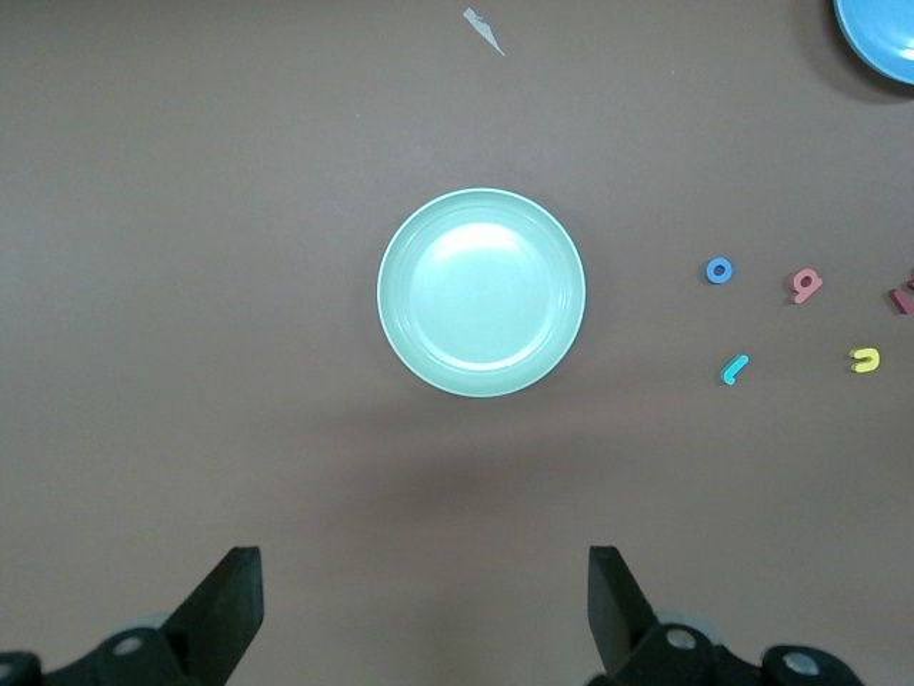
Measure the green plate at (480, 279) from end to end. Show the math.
Physical span: about 19.8 cm
Edge pixels: (481, 189), (481, 396)
Apparent span = 396 - 189 = 207 px
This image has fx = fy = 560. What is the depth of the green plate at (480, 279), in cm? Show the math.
Distance from the camera = focal length * physical span / apparent span = 560 * 19.8 / 207 = 53.6 cm
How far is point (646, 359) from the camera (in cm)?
55.9
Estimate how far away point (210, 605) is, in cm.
11.9
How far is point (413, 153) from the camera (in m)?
0.53
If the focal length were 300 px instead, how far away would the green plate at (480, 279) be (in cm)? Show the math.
Distance from the camera = focal length * physical span / apparent span = 300 * 19.8 / 207 = 28.7 cm
